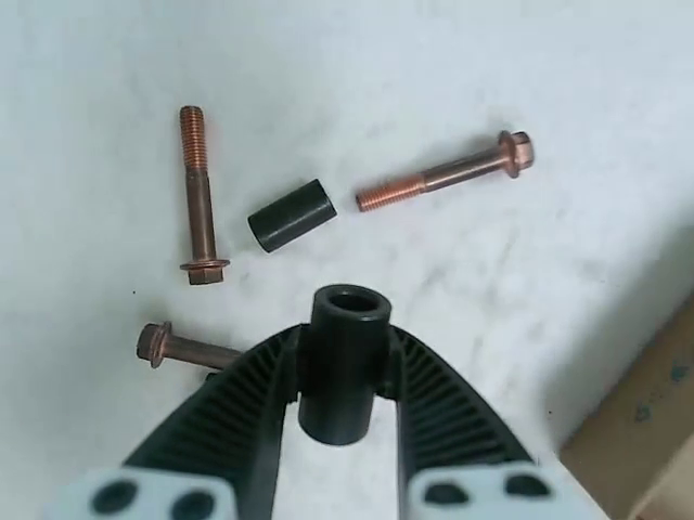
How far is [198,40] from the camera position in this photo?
21.1 cm

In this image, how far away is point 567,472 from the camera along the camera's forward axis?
0.224 meters

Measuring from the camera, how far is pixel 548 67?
0.213 meters

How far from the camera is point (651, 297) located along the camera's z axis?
219 millimetres

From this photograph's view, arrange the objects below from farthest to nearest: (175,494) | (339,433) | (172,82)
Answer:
1. (172,82)
2. (339,433)
3. (175,494)

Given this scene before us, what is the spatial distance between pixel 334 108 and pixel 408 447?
0.529 ft

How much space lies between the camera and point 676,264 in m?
0.219

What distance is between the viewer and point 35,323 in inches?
8.56

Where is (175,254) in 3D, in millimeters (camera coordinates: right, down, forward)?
(-81, -3, 217)

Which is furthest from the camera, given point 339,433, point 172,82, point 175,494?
point 172,82

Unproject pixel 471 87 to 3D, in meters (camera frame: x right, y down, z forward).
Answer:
(0.050, -0.076, 0.213)

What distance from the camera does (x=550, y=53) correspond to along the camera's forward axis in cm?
21.3

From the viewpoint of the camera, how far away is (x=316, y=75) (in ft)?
0.696

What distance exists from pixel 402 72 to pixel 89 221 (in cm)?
15.2

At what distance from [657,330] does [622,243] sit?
43 millimetres

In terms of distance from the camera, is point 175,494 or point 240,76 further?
point 240,76

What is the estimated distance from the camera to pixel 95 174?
0.704ft

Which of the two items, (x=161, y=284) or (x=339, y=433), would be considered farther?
(x=161, y=284)

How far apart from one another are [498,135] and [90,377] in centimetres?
20.8

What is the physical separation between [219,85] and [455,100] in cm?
10.3

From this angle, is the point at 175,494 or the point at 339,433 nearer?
the point at 175,494

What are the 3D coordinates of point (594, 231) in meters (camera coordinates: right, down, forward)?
(0.105, -0.013, 0.216)

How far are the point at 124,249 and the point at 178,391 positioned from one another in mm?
67
